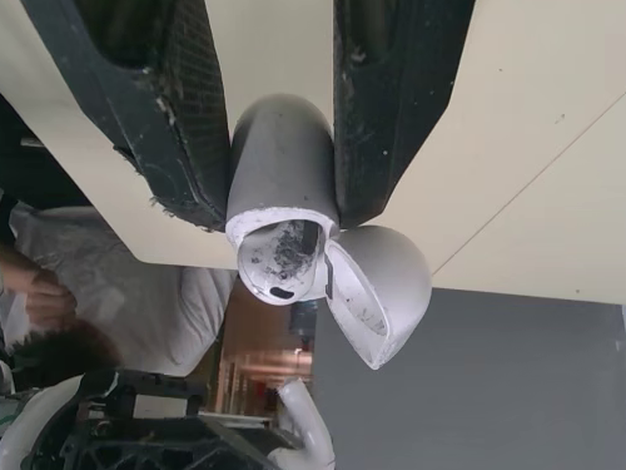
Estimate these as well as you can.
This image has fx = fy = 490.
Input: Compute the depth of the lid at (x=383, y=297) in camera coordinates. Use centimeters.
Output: 8.5
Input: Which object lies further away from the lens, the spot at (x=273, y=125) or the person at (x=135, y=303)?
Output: person at (x=135, y=303)
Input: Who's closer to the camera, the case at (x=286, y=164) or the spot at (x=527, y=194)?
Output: case at (x=286, y=164)
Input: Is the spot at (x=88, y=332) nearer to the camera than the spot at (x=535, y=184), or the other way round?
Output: spot at (x=535, y=184)
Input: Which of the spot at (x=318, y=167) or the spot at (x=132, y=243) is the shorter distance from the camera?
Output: spot at (x=318, y=167)
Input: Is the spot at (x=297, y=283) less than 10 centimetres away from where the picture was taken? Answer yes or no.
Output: yes
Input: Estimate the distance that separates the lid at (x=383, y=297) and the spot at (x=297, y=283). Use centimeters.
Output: 1.5
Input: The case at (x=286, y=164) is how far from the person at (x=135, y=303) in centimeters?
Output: 90.4
